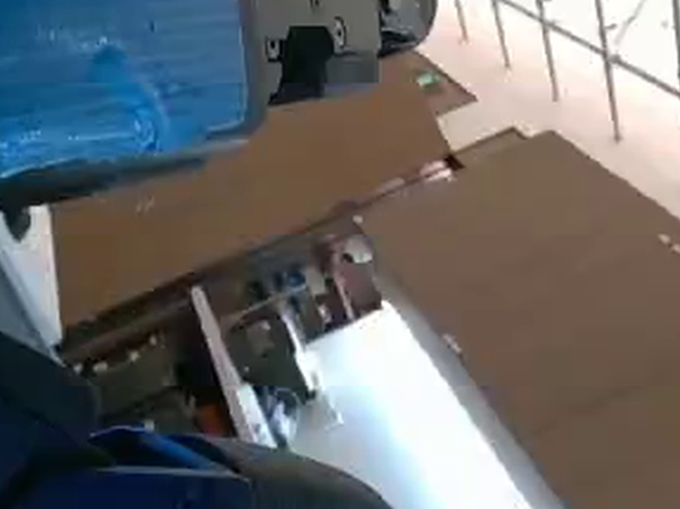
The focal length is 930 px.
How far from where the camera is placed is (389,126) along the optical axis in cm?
462.5

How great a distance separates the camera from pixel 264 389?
11.139 feet

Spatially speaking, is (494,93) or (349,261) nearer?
(349,261)

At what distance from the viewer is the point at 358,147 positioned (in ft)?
14.966

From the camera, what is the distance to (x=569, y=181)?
370.4 centimetres

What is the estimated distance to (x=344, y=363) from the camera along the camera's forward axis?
3440 mm

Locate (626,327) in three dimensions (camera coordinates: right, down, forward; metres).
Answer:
(0.873, 0.229, 2.912)

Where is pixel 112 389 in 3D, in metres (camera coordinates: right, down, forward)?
(-0.829, 0.492, 3.310)

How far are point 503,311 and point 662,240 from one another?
0.581 metres

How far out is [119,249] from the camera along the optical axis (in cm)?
434.4

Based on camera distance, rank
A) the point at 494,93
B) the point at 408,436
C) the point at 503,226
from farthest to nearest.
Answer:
the point at 494,93 → the point at 503,226 → the point at 408,436

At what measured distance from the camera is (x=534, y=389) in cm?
282.3

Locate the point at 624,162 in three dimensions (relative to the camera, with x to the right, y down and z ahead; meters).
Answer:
(1.267, -0.408, 4.313)

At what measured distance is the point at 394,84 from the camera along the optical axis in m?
4.738

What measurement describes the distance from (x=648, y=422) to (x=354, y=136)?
2394 mm

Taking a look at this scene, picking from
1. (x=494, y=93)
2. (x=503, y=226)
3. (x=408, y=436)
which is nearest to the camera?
(x=408, y=436)

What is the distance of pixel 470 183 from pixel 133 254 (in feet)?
5.207

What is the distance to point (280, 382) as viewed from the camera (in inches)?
135.22

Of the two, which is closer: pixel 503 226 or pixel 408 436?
pixel 408 436

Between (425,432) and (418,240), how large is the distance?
0.943 meters

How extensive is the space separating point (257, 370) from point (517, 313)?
975mm

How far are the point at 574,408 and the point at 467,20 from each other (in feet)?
11.641
